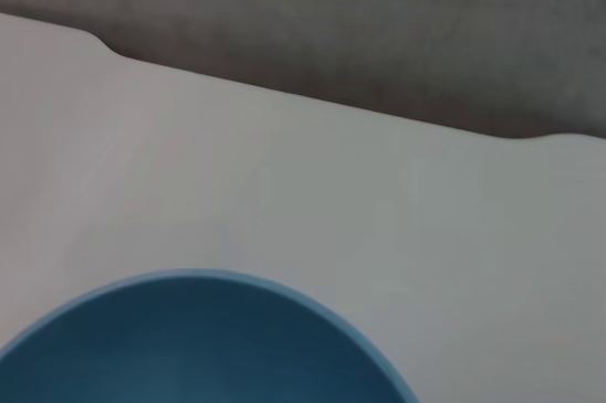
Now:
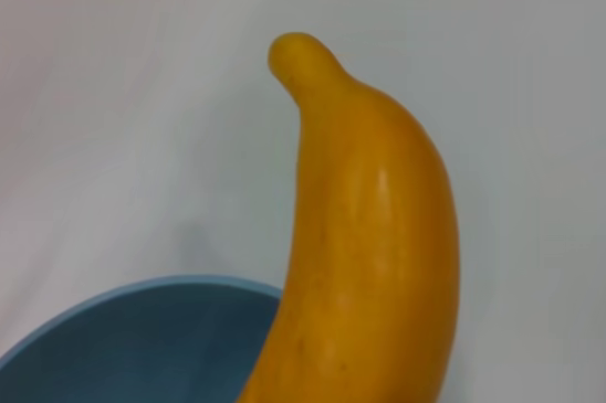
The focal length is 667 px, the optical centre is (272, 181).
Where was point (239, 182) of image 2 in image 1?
[98, 281]
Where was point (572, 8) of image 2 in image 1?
[394, 179]
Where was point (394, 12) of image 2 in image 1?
[258, 159]
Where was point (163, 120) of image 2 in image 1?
[42, 219]
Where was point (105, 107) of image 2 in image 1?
out of view
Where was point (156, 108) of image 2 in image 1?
[38, 207]
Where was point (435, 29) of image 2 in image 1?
[288, 178]
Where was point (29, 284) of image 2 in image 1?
out of view
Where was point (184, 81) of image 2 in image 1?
[69, 187]
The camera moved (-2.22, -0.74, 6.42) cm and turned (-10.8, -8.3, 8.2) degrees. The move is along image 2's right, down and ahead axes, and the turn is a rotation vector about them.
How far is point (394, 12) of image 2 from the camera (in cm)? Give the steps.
In image 1: (258, 159)
Lens distortion: small
Corrected for the turn = (258, 159) rotated by (10.8, 8.3, -8.2) degrees = (344, 26)
Disparity in x = 344 - 394 = -50 px
Pixels from centre = 344 - 272 = 72 px
Depth = (focal length × move right - pixels from centre × move ahead) / disparity = (667 × (-2.22) - 72 × 6.42) / (-50) = (-1480.74 - 462.24) / (-50) = -1942.98 / (-50) = 38.9 cm
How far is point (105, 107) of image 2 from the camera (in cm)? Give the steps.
In image 1: out of view, so can't triangulate
Estimated depth ≈ 39.3 cm
